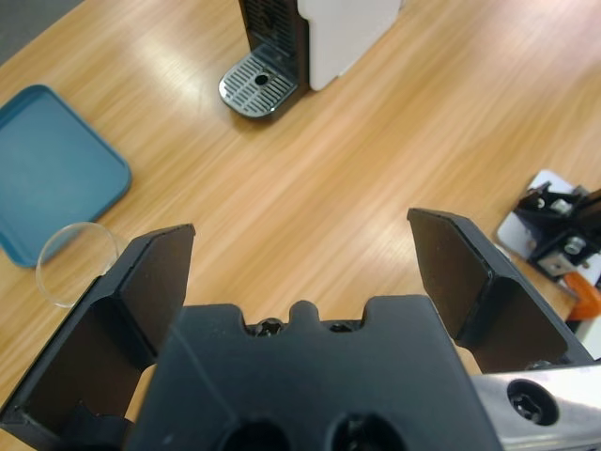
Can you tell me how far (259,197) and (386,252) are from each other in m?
0.158

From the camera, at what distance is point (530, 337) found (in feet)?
0.228

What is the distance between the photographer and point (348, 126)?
0.350m

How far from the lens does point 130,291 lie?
0.079 m

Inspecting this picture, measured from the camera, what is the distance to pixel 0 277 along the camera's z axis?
311 millimetres

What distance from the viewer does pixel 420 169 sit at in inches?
13.07

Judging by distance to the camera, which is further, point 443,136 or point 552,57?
point 552,57

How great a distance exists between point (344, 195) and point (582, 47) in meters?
0.421

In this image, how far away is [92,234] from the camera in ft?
1.061

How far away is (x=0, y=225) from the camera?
1.077 ft

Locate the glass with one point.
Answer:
(76, 264)

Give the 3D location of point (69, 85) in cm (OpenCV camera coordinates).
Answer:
(-33.1, -22.2, 38.0)

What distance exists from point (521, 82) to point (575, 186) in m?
0.154

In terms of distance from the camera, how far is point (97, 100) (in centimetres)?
37.2

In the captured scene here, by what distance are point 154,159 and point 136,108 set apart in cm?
8.4

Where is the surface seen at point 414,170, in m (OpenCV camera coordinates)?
(0.129, -0.087, 0.332)

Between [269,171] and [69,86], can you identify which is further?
[69,86]

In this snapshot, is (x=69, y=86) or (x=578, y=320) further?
(x=69, y=86)
